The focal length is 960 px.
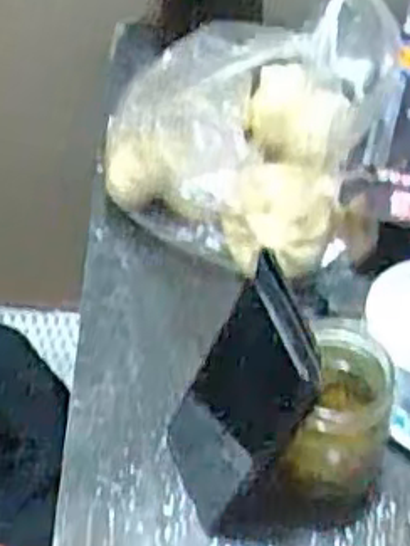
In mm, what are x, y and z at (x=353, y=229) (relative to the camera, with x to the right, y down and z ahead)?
(103, -30, 657)

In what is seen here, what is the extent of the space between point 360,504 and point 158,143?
0.904 ft

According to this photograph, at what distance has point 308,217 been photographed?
640 mm

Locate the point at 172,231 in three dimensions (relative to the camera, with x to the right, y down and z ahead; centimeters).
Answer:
(-2.3, -3.0, 69.3)

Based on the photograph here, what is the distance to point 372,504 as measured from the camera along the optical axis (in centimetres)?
59.4

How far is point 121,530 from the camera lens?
588 millimetres

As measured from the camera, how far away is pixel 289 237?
65.5 centimetres

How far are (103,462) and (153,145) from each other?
0.219 m

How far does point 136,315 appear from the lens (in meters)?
0.676

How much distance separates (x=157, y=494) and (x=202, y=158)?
210mm

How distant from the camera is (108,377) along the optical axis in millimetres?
644

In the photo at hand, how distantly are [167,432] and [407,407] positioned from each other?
0.510ft

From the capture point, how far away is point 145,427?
62.2 cm

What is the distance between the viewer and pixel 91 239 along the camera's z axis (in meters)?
0.706

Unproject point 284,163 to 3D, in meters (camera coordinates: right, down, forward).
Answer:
(0.057, -0.077, 0.676)

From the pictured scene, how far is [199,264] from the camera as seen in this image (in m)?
0.695

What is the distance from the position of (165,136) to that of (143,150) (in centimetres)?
2.8
